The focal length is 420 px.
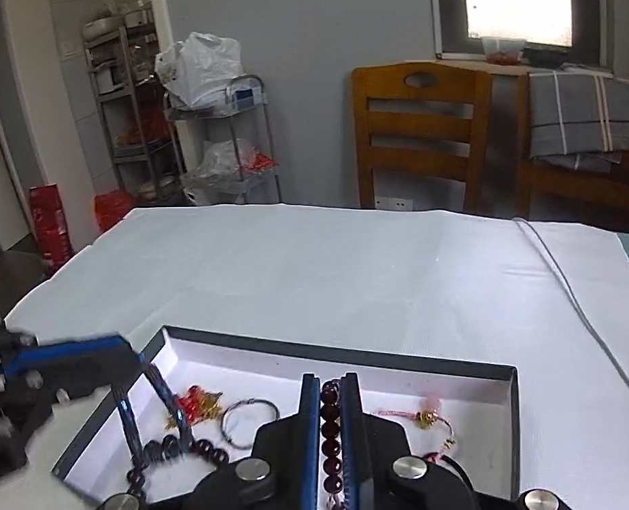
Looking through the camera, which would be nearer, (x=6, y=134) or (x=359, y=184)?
(x=359, y=184)

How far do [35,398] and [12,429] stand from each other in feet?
0.061

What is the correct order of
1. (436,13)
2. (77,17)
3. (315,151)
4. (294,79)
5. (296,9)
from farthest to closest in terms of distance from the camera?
1. (77,17)
2. (315,151)
3. (294,79)
4. (296,9)
5. (436,13)

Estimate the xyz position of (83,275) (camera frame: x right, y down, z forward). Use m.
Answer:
(-0.335, 0.024, 0.542)

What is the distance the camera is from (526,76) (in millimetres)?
898

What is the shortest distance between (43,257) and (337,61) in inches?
79.57

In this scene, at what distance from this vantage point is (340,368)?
0.307 metres

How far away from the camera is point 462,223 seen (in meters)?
0.525

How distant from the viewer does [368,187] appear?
1.288 meters

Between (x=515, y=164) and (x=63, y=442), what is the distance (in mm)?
1170

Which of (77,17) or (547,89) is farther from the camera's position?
(77,17)

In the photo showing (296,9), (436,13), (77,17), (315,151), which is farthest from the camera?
(77,17)

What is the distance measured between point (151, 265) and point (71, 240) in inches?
82.02

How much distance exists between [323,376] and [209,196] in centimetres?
108.9

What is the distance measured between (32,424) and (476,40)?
1351mm

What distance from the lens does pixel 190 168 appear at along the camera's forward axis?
5.155 feet

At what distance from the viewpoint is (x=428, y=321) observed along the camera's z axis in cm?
37.4

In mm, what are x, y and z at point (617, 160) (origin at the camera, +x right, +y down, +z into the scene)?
(763, -258, 841)

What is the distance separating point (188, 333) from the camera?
0.344 metres

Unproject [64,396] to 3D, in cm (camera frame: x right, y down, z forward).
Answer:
(-9.6, 5.2, 13.3)

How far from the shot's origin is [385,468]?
3.06 inches

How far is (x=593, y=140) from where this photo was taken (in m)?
0.850

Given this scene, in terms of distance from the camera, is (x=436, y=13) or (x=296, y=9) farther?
(x=296, y=9)
